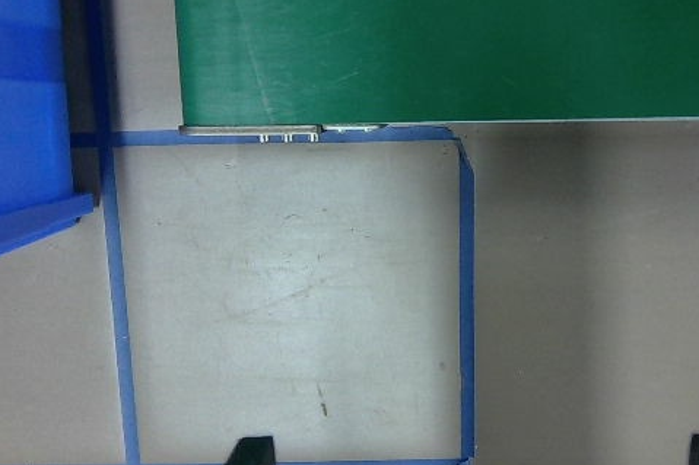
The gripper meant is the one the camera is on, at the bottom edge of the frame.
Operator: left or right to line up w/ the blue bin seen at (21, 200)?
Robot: Left, I think.
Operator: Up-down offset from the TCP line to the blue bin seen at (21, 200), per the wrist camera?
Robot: Looks like 3.5 centimeters up.
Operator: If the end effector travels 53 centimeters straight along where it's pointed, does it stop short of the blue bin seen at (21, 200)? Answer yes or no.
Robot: no
